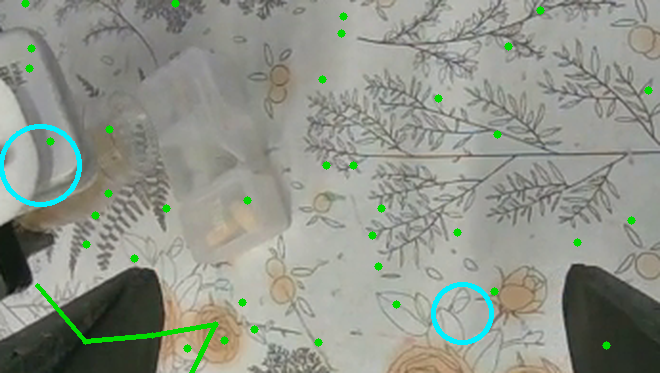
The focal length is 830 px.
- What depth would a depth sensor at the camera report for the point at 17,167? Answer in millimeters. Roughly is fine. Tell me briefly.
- Somewhere near 201 mm.
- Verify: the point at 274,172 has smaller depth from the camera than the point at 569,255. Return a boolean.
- false
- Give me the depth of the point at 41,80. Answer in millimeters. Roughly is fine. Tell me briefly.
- It's roughly 208 mm from the lens.
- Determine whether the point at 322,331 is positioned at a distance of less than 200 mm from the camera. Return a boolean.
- false
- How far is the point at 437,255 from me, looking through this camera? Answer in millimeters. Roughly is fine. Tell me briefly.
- I'd say 317 mm.
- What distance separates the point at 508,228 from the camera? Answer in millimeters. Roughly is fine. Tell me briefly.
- I'd estimate 302 mm.
